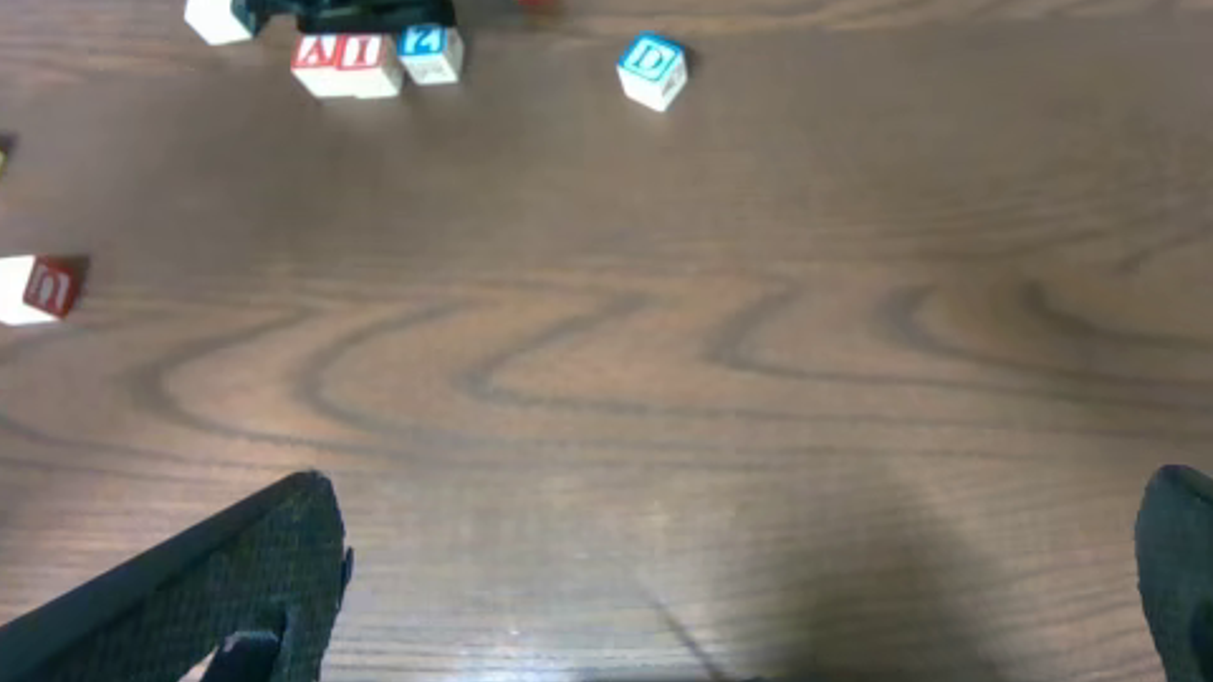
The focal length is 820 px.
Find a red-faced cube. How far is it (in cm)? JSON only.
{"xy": [24, 291], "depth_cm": 46.1}
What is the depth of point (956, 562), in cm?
39.2
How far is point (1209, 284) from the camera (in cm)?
43.8
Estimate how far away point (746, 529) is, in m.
0.406
